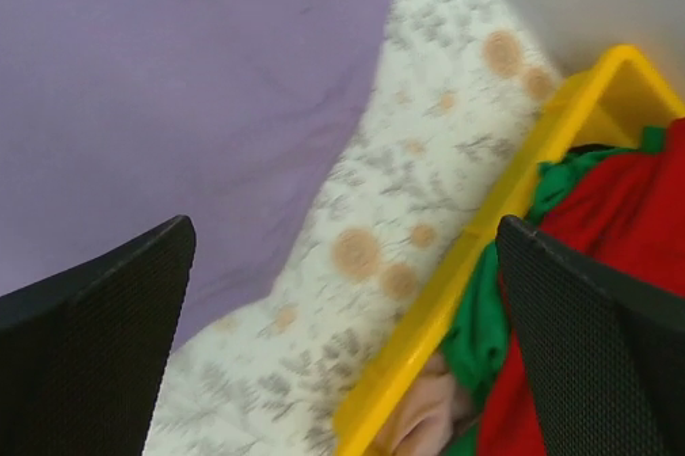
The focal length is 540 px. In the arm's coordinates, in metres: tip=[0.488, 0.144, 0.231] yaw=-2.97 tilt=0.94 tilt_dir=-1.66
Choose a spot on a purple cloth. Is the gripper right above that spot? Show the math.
Purple cloth: pixel (148, 44)
Going straight down, the gripper lands at: (238, 195)
Offset right in the picture ≈ -0.058 m
Offset up in the picture ≈ 0.098 m
Picture right, in the arm's axes = (cos(yaw), sin(yaw)) = (cos(-2.97), sin(-2.97)) = (-0.985, -0.171)
Picture up, in the arm's axes = (-sin(yaw), cos(yaw)) = (0.171, -0.985)
Move = offset right * picture right + offset up * picture up = -0.058 * (-0.985, -0.171) + 0.098 * (0.171, -0.985) = (0.074, -0.087) m
Target = tip + move = (0.488, 0.144) + (0.074, -0.087) = (0.562, 0.057) m
Length of the move = sqrt(0.074^2 + (-0.087)^2) = 0.114 m
Lined up (within 0.02 m)? 0.114 >= 0.02, so no
